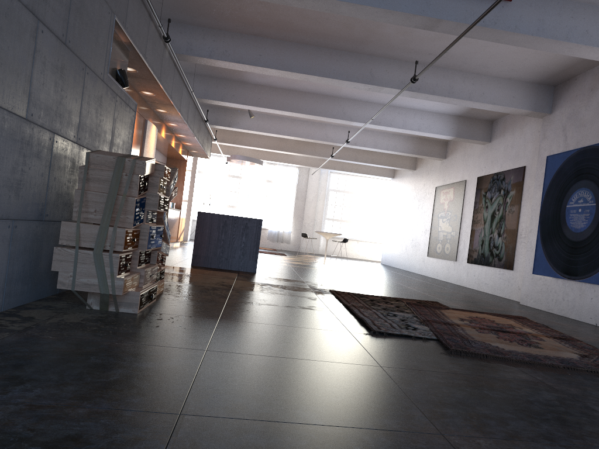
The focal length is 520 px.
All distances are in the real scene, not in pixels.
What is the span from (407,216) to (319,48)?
33.7 feet

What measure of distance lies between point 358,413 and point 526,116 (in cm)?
865

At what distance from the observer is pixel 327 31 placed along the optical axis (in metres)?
8.08

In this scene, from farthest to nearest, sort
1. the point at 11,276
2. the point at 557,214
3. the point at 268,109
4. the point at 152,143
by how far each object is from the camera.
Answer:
the point at 268,109 → the point at 152,143 → the point at 557,214 → the point at 11,276

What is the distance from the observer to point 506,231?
10.8 metres

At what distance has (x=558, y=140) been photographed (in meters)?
8.95

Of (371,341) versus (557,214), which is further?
(557,214)

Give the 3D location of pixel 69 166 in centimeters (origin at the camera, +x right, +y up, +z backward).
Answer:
(-217, 59, -446)

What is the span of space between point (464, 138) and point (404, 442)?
35.9 ft

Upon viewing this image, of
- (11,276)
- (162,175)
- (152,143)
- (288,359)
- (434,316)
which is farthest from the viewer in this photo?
(152,143)

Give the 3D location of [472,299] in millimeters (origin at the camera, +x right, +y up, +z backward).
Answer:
(2679, -1134, -9199)

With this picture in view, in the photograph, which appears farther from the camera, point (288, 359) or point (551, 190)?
point (551, 190)

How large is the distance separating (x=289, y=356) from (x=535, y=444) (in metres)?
1.53

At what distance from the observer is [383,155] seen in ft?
58.4

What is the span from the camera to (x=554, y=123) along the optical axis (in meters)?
9.13

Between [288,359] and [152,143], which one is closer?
[288,359]

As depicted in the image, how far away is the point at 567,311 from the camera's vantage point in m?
8.11

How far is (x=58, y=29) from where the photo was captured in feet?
12.8

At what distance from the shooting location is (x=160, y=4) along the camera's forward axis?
7821 millimetres

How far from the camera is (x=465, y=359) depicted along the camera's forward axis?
3.87m

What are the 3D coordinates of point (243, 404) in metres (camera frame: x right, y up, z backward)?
(-0.35, -0.74, -2.29)

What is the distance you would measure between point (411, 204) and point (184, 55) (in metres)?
11.0

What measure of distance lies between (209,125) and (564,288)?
10039 millimetres
